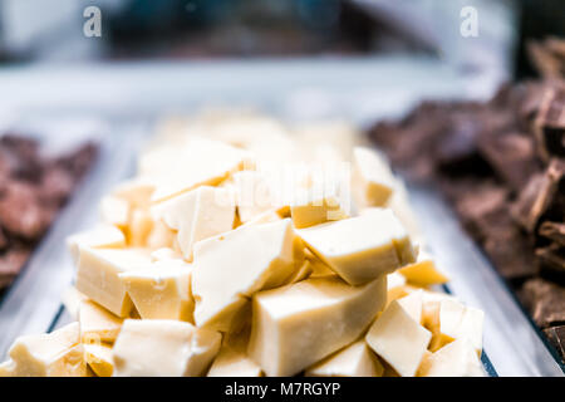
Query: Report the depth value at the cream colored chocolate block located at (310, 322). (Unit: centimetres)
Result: 26.1 centimetres
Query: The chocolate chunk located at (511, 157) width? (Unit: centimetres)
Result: 3.1 centimetres
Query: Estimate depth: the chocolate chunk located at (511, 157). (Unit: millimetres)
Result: 396 millimetres
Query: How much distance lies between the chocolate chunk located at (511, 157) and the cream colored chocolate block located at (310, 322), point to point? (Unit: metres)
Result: 0.180 metres
